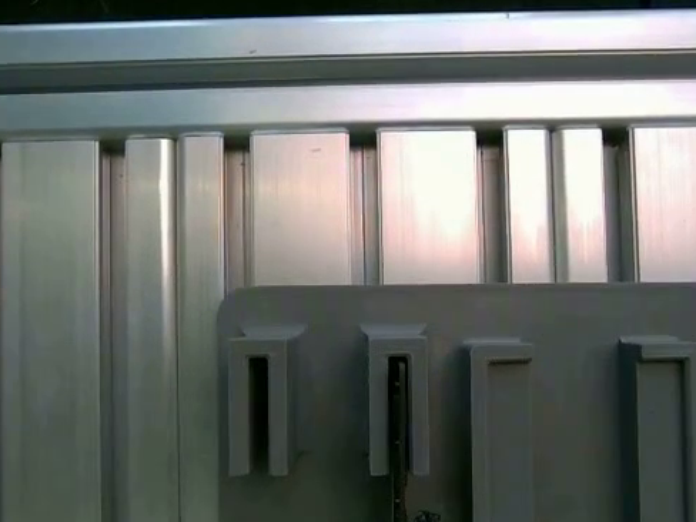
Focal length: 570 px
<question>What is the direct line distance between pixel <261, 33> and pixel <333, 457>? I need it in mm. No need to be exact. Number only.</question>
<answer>131</answer>
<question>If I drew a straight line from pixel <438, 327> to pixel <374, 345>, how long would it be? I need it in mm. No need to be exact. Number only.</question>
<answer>28</answer>
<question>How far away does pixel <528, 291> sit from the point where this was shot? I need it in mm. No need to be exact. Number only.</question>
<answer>168</answer>
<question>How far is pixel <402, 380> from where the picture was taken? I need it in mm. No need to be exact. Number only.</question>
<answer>142</answer>
